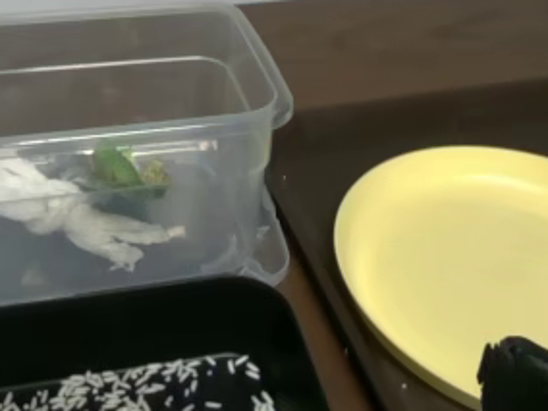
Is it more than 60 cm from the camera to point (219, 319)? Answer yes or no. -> no
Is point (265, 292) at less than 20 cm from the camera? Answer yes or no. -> no
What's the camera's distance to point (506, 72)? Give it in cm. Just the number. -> 52.4
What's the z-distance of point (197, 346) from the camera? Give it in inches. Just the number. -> 11.1
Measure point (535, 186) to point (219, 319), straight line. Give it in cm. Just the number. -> 21.5
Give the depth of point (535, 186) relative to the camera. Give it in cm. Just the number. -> 38.4
